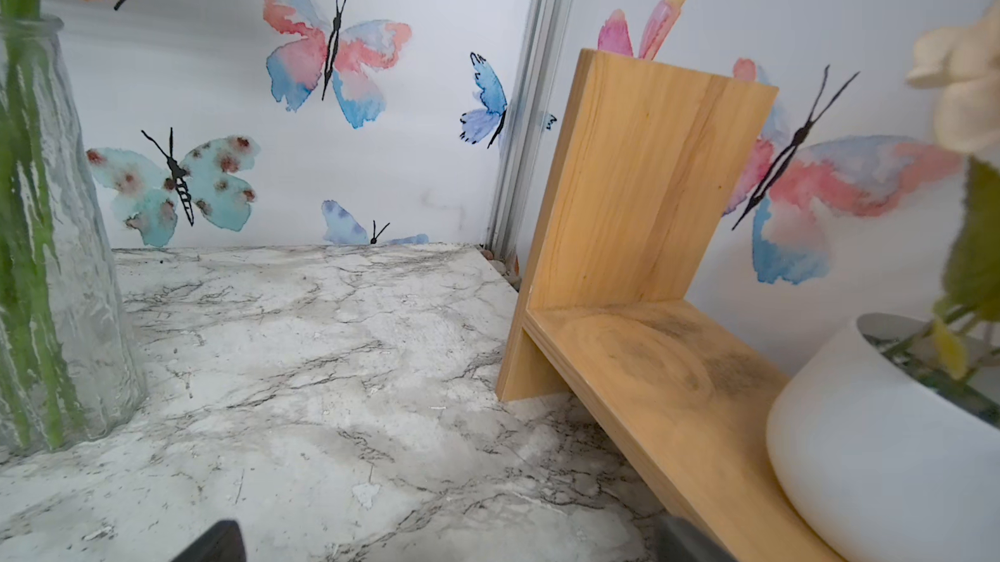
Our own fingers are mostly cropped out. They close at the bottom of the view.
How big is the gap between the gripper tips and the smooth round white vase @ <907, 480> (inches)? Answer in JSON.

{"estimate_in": 6.5}

